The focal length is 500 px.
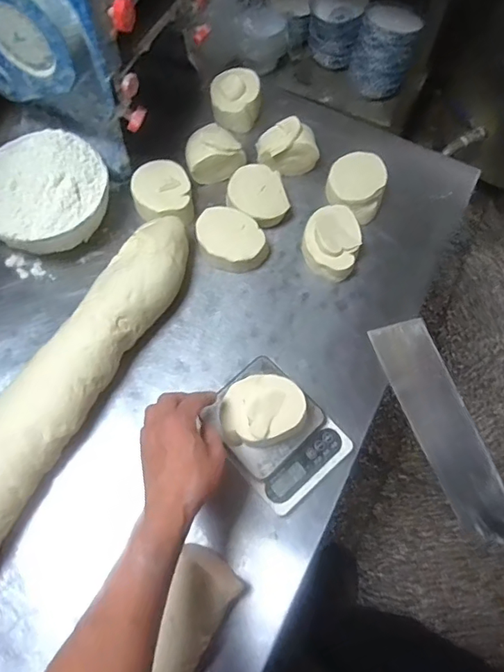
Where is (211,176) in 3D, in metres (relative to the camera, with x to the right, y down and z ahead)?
(-0.067, -0.264, 0.830)

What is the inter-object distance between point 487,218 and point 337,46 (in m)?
0.817

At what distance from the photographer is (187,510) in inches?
17.54

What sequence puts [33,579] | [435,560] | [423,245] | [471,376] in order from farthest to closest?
[471,376], [435,560], [423,245], [33,579]

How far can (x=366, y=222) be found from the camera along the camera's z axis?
0.807 m

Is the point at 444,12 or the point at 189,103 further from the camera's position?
the point at 444,12

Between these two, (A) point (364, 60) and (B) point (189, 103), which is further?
(A) point (364, 60)

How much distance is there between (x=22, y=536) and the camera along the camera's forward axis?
0.615 meters

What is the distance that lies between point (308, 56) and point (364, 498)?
1.566 meters

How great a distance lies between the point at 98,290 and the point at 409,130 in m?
1.591

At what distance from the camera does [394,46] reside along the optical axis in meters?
1.609

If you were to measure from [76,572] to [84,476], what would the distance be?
0.114 m

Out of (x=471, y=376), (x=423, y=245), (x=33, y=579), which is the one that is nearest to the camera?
(x=33, y=579)

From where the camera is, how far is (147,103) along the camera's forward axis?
2.660 ft

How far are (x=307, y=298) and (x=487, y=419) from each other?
106.4 centimetres

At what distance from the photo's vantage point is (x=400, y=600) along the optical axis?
135.5 centimetres

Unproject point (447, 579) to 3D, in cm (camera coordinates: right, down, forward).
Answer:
(53.7, 66.9, 137.6)

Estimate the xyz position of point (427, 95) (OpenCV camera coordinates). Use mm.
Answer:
(666, -911, 1894)

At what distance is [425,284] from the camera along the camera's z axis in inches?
30.05

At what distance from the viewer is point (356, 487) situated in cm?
146.9

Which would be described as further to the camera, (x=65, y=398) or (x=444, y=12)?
(x=444, y=12)

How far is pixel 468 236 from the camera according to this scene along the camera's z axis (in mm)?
1811

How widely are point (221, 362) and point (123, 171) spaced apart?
35.8 cm
